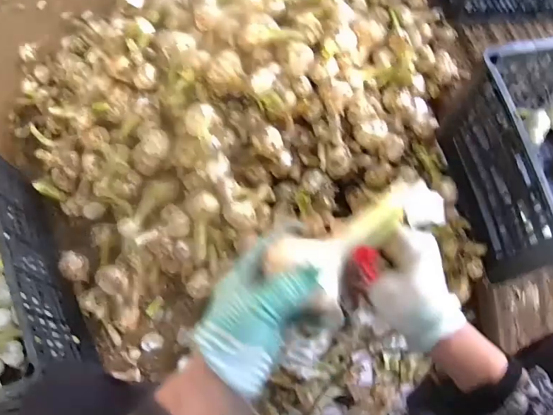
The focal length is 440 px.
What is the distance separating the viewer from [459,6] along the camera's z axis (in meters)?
0.800

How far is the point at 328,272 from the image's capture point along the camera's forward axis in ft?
1.097

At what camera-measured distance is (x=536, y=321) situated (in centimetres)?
62.6

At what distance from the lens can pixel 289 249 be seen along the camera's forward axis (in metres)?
0.331

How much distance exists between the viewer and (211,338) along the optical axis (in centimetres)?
29.4

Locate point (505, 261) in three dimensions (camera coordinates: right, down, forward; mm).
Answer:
(360, 86, 611)

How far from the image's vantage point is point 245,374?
29.8 centimetres

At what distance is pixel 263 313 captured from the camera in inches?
11.22

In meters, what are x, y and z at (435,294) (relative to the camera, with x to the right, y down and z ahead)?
(0.127, 0.069, 0.325)

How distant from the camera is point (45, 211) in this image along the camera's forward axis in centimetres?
83.3

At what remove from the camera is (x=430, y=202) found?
0.343m

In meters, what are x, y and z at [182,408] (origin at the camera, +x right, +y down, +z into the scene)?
(-0.063, 0.144, 0.283)
